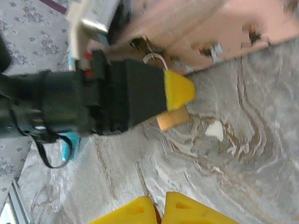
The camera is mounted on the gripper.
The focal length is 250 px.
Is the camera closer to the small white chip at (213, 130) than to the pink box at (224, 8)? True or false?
False.
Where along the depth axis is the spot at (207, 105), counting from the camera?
9.9 inches.
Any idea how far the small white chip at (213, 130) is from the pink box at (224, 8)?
4.3 inches.
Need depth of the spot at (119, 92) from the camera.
8.1 inches.
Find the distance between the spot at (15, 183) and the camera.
25.8 inches.
